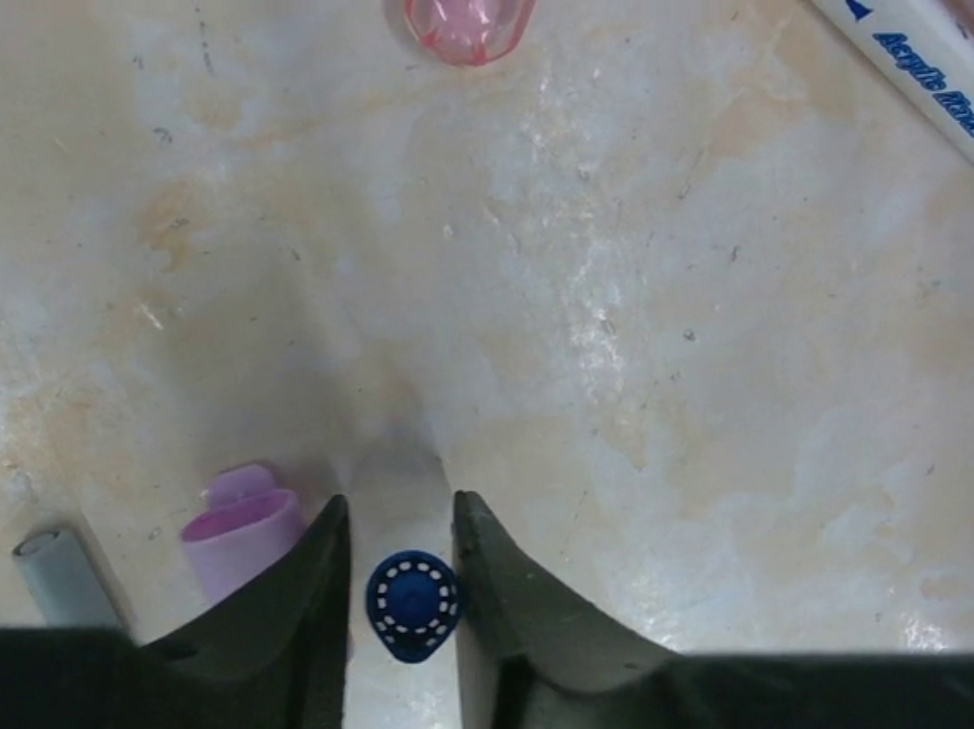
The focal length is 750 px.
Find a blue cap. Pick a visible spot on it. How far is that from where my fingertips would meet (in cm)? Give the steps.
Where the fingertips would meet: pixel (407, 510), depth ≈ 14.9 cm
Blue cap: pixel (412, 593), depth ≈ 11.9 cm
Forward = object depth - fingertip depth = 11.9 - 14.9 = -3.0 cm
Right of the fingertips ≈ 0.1 cm
Down from the fingertips ≈ 0.9 cm
Total distance = √(forward² + right² + down²) = √((-3.0)² + 0.1² + 0.9²) = 3.1 cm
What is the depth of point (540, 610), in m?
0.087
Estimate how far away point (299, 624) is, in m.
0.083
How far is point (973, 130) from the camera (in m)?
0.140
